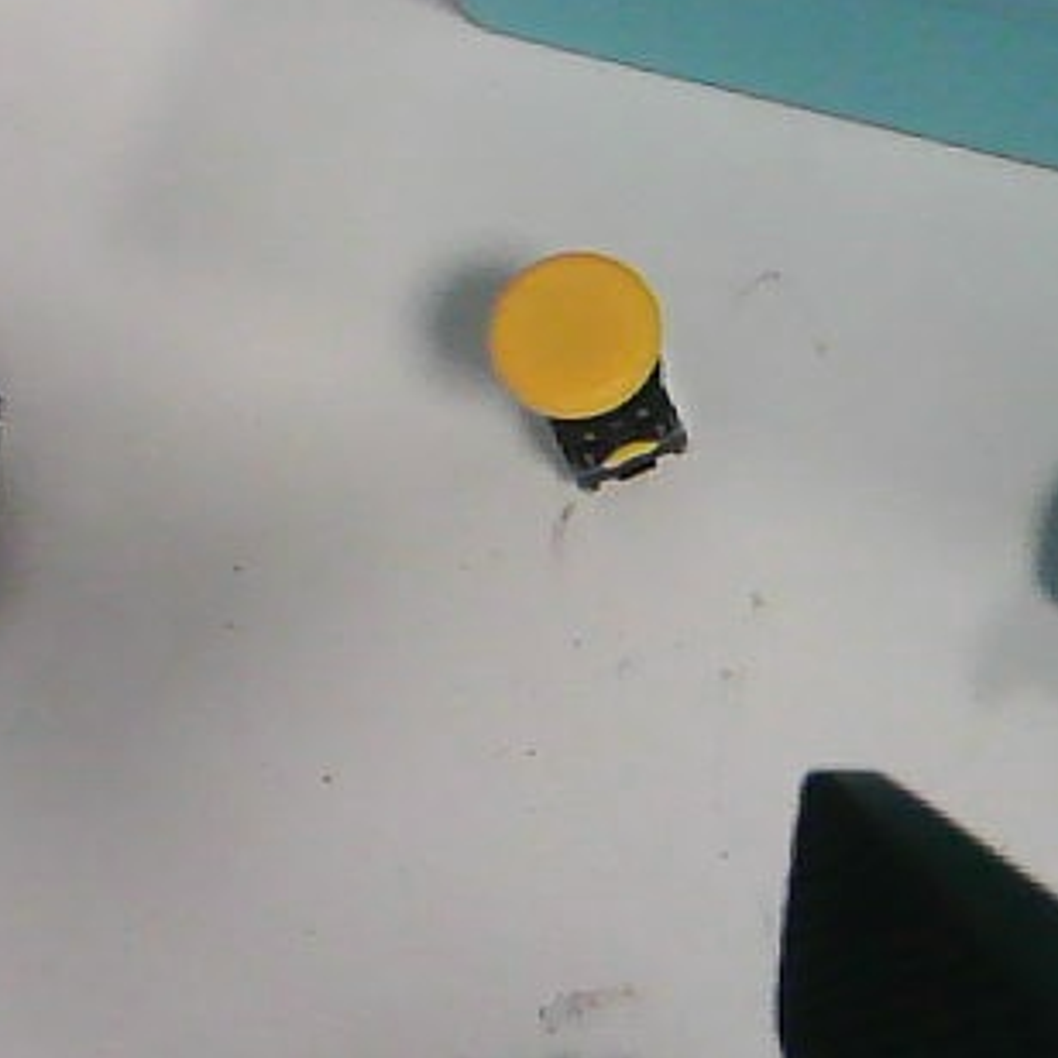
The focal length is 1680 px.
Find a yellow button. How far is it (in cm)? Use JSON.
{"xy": [575, 331], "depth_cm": 37.1}
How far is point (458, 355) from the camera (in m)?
0.455
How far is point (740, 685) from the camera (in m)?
0.411
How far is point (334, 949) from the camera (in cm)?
41.2
